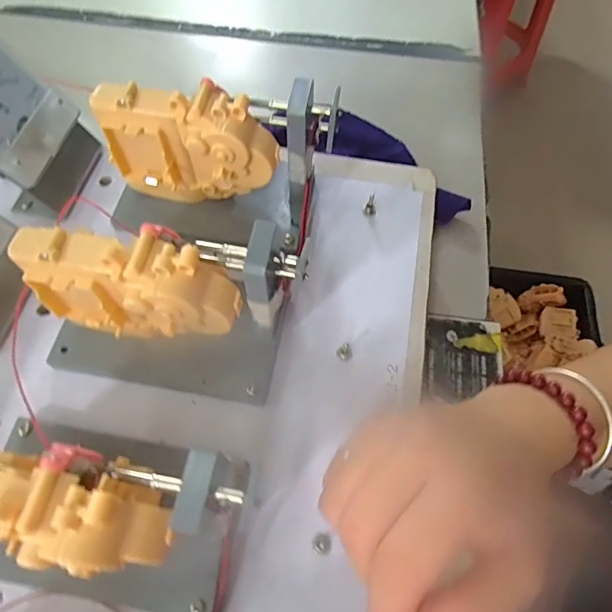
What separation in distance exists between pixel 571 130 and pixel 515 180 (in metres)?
0.212

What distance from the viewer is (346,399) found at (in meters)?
0.254

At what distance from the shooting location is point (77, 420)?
9.74 inches

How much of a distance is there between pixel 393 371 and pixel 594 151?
1.555 metres

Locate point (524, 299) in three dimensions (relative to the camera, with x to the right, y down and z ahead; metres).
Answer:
(0.470, -0.013, 1.008)

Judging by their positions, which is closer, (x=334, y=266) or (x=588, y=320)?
(x=334, y=266)

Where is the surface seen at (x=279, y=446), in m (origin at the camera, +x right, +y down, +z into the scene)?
(-0.013, 0.072, 0.240)

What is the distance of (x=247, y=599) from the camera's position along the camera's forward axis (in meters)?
0.212

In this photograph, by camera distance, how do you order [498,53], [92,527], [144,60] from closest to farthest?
[92,527] < [144,60] < [498,53]

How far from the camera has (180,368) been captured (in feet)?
0.848

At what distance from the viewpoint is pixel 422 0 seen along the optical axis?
22.26 inches

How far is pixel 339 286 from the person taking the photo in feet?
0.938

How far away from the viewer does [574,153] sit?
1.485 m

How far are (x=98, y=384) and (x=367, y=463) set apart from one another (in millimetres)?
157

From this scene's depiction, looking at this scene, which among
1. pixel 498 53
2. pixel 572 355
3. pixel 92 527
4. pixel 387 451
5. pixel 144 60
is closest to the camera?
pixel 92 527

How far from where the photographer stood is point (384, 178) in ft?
1.067

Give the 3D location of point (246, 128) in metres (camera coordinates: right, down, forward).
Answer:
(-0.031, -0.093, 0.246)

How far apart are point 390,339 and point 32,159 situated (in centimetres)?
23.9

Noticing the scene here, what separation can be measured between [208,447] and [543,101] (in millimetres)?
1685

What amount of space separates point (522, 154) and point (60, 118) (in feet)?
5.183

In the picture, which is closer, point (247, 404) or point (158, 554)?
point (158, 554)

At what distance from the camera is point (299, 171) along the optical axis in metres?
0.277

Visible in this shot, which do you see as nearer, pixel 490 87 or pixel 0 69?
pixel 0 69
